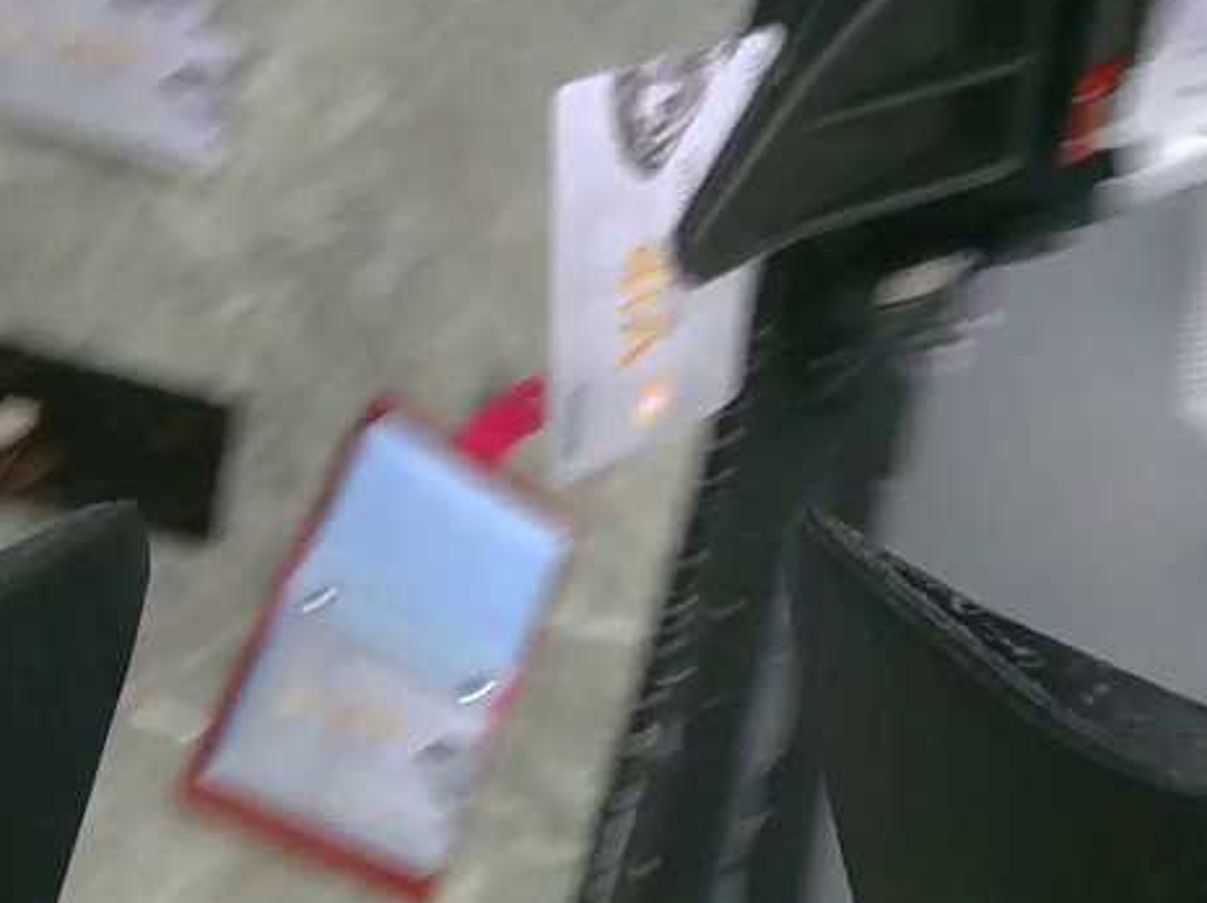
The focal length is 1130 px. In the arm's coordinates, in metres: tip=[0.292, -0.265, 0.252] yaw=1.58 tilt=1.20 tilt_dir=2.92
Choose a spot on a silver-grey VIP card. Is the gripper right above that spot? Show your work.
Silver-grey VIP card: at (645, 330)
Spot straight below the gripper: (86, 618)
Error right in the picture ≈ 0.063 m
Error up in the picture ≈ 0.051 m
Picture right, in the arm's axes = (cos(yaw), sin(yaw)) = (cos(1.58), sin(1.58)) = (-0.009, 1.000)
Picture up, in the arm's axes = (-sin(yaw), cos(yaw)) = (-1.000, -0.009)
Move = error right × picture right + error up × picture up = 0.063 × (-0.009, 1.000) + 0.051 × (-1.000, -0.009) = (-0.052, 0.063) m
Target = tip + move = (0.292, -0.265) + (-0.052, 0.063) = (0.240, -0.202) m
Distance to move = √((-0.052)² + 0.063²) = 0.082 m
Lined up (within 0.02 m)? 0.082 ≥ 0.02, so no
